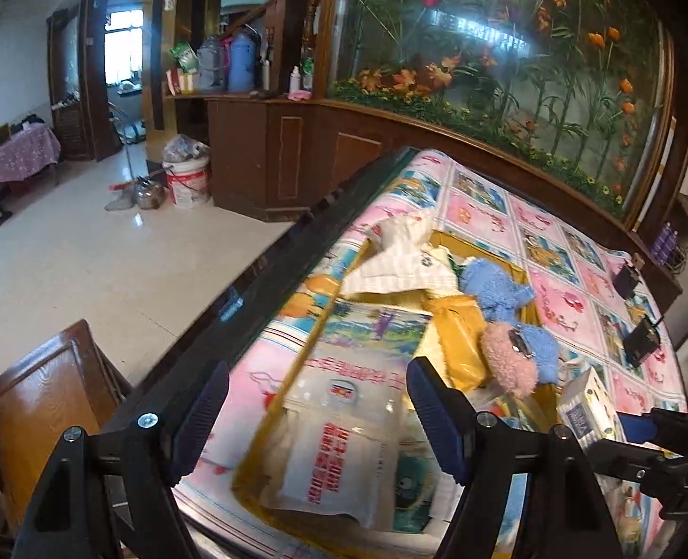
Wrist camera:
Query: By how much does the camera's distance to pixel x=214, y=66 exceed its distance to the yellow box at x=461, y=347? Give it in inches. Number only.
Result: 36.3
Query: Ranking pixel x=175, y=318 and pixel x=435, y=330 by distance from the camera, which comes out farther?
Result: pixel x=175, y=318
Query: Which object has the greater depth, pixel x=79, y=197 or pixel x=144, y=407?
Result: pixel x=79, y=197
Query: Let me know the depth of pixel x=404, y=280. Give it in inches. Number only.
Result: 7.0
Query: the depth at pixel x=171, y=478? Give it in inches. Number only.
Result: 2.0
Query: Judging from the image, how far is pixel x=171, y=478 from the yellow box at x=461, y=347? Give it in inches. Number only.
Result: 7.3
